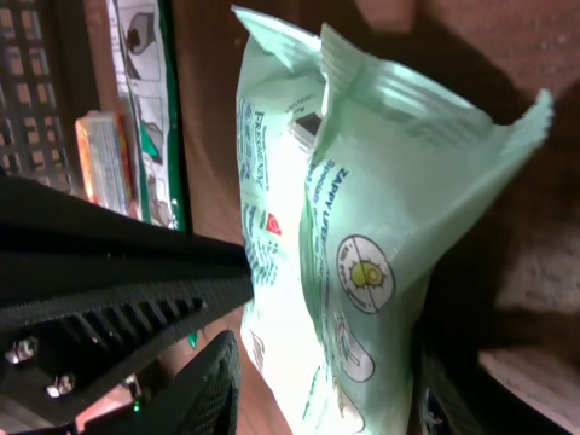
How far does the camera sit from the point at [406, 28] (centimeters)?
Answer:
8.1 centimetres.
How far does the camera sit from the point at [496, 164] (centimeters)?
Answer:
6.0 centimetres.
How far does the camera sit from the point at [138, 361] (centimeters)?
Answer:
12.8 centimetres.
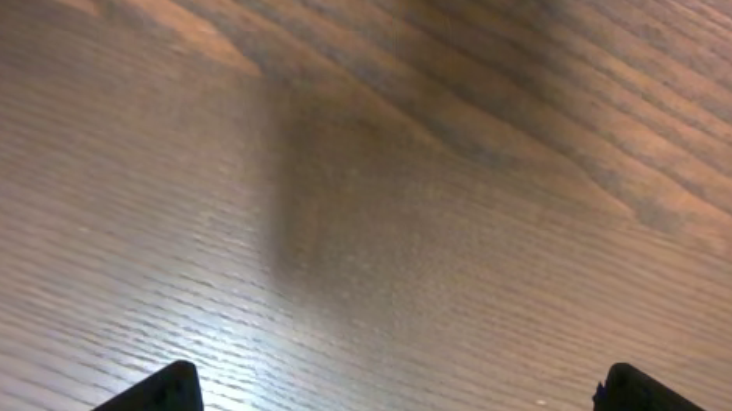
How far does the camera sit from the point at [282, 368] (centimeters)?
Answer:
19.1 centimetres.
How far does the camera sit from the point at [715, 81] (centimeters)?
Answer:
21.0 centimetres.
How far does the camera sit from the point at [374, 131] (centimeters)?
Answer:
19.7 centimetres.
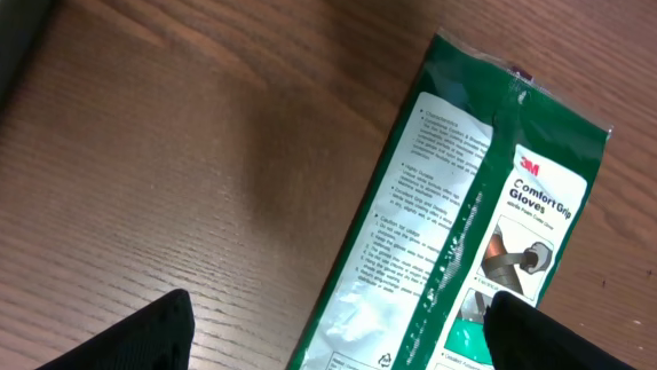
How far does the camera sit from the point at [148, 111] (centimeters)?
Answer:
20.6 centimetres.
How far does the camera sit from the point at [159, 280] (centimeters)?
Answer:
20.4 centimetres.
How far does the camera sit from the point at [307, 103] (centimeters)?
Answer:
22.0 centimetres.
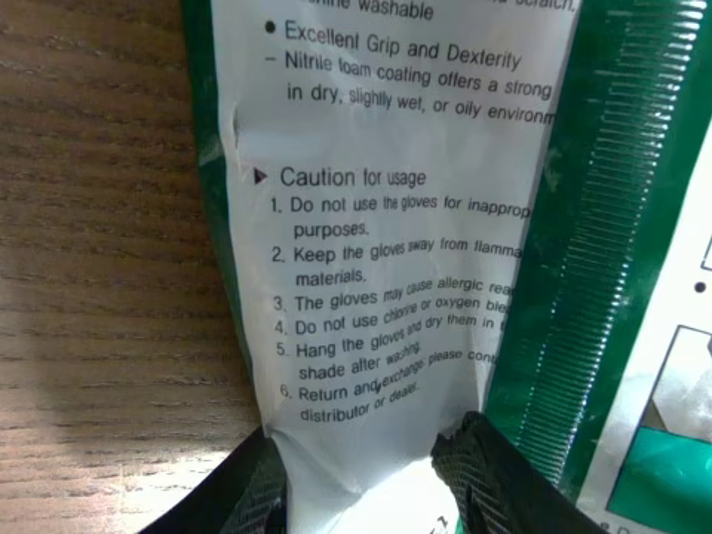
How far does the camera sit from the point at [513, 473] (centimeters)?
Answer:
6.7 centimetres.
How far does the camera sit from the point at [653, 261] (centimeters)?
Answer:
8.6 centimetres.
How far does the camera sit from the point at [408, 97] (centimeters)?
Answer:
7.8 centimetres.
